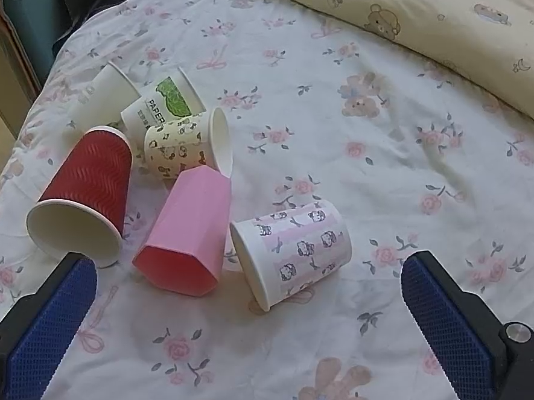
> A vertical line sweeps across the photo from right to left. Which does it reach last, the white cup seen at x=285, y=250 or the pink cup seen at x=181, y=256? Answer in JSON.
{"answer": "the pink cup"}
> Splitting the image down the middle and listing items per half, on which half's list, left or right, does the red cup seen at x=81, y=210 not appear? Answer in JSON.
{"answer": "right"}
> To slide the red cup seen at x=81, y=210 toward the pink cup seen at x=181, y=256, which way should I push it, right or left, from the camera's view? Answer in JSON.
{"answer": "right"}
